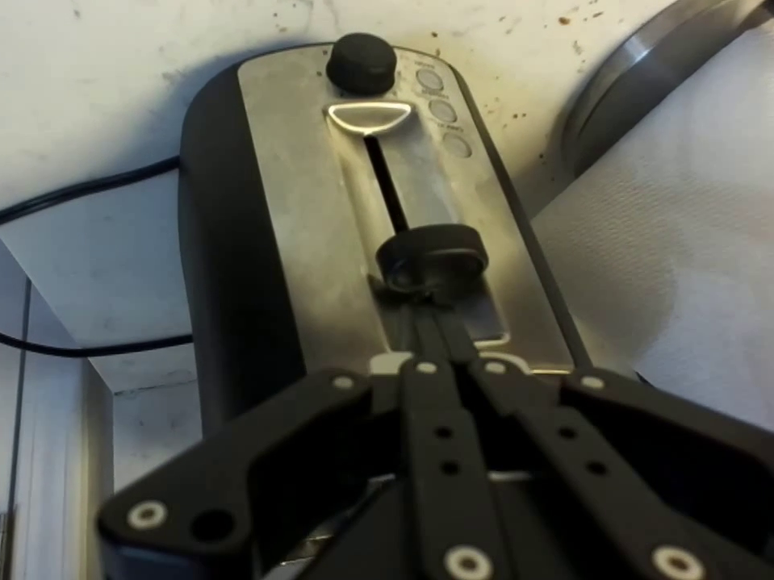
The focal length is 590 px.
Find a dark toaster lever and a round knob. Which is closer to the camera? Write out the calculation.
Dark toaster lever: pixel (433, 252), depth ~ 18.5 cm
Round knob: pixel (362, 63), depth ~ 23.7 cm
Comparison: 18.5 < 23.7
Closer: dark toaster lever
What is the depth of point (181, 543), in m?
0.08
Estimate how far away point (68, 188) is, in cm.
32.0
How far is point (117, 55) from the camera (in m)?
0.26
